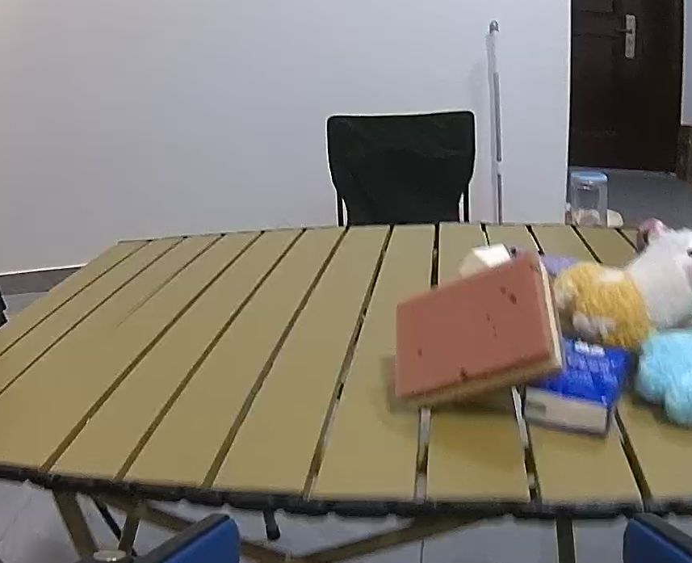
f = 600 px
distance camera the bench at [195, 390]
1.4 ft
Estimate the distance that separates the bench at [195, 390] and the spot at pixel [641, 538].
1.2 ft
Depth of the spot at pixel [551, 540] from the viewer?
2.8 ft
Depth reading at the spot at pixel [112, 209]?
7.2 ft
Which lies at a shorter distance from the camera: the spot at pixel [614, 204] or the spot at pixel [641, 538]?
The spot at pixel [641, 538]
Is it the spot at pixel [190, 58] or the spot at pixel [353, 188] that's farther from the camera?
The spot at pixel [190, 58]
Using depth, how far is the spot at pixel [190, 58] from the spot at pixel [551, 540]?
6.0 ft
